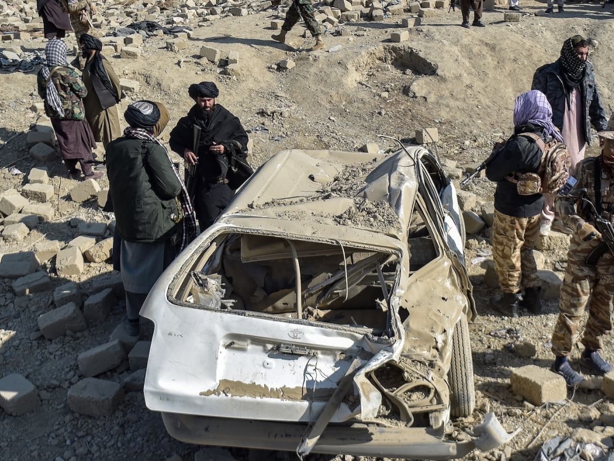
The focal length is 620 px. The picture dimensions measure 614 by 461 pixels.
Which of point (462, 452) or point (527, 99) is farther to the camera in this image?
point (527, 99)

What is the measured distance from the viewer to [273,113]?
362 inches

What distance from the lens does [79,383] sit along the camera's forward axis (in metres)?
4.20

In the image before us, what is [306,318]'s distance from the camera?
387 centimetres

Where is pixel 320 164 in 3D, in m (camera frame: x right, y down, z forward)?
(0.11, -0.50, 4.77)

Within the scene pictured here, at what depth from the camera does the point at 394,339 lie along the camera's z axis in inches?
118

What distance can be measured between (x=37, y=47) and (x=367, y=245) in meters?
9.86

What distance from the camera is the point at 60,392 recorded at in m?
4.46

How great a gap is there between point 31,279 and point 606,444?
15.5 ft

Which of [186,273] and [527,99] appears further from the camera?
[527,99]

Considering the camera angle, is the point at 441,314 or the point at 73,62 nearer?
the point at 441,314

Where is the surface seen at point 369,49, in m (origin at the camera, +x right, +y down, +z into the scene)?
(1.03, -2.98, 10.19)

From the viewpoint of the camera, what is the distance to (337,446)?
2984mm

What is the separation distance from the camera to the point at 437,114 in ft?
30.4

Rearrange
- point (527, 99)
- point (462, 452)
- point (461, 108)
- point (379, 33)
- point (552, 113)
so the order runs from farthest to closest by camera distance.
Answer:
point (379, 33), point (461, 108), point (552, 113), point (527, 99), point (462, 452)

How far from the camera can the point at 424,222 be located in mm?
4333

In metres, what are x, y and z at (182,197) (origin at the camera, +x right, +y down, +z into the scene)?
(-0.93, -0.25, 4.70)

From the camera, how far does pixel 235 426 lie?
3129 mm

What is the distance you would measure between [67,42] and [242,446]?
33.7 ft

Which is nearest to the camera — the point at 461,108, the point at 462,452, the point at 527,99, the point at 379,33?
the point at 462,452

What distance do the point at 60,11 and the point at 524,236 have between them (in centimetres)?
821

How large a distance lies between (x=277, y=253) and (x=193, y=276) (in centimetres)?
51

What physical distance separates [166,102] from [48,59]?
2.35m
